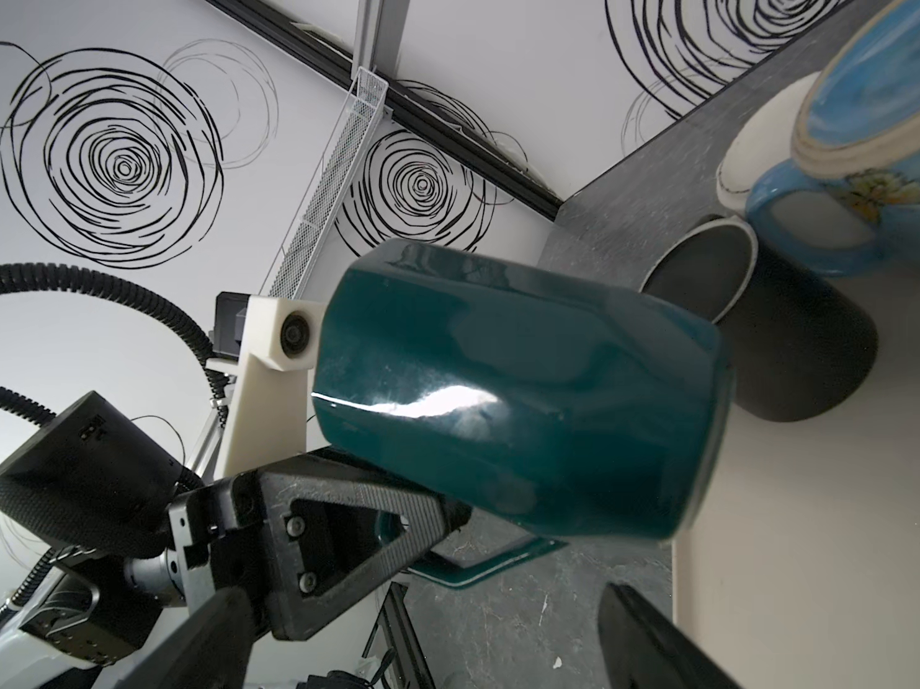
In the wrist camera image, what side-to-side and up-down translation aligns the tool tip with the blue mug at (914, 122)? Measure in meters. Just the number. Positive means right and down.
(+0.177, -0.095)
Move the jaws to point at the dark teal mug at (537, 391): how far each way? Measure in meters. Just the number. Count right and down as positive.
(+0.028, -0.040)
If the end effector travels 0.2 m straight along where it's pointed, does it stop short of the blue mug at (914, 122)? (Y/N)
N
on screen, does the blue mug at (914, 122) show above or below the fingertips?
above
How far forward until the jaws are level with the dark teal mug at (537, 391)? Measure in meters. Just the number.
0.023
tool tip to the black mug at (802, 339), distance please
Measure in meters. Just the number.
0.245
